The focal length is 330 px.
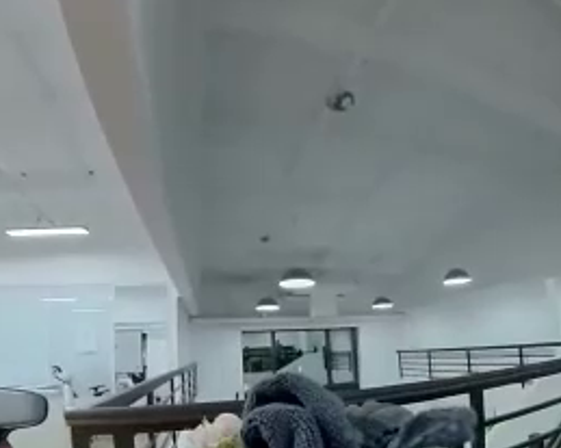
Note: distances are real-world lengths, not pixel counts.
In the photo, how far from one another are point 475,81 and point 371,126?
112.9 centimetres

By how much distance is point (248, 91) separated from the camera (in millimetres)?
3073

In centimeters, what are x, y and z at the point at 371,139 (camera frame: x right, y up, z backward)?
(98.6, 97.0, -362.0)

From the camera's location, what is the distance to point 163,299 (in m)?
5.299

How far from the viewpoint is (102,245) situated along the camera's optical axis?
526.4 centimetres

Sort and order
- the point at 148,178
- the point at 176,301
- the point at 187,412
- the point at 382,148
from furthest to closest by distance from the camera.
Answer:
1. the point at 176,301
2. the point at 382,148
3. the point at 148,178
4. the point at 187,412

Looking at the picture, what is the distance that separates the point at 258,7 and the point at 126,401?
8.571 feet

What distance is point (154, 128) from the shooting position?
158.0 centimetres

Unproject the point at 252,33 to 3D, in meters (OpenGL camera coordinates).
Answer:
(-0.247, 1.483, -2.517)

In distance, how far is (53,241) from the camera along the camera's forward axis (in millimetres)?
5020

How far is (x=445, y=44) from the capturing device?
8.028ft

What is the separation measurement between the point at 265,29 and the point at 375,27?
829 millimetres

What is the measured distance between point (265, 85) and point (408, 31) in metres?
1.284

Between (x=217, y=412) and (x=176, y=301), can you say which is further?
(x=176, y=301)

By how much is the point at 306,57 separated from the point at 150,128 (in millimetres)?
1719

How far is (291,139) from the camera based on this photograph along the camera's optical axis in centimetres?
365.3

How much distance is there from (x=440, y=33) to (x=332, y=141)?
1.607 metres

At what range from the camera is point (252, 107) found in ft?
10.628

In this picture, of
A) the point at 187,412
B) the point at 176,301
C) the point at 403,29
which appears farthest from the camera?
the point at 176,301

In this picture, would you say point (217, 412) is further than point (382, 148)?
No

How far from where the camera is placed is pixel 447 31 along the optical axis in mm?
2331

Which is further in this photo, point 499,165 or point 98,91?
point 499,165

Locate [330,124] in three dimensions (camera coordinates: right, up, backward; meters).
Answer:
(0.497, 1.052, -3.446)
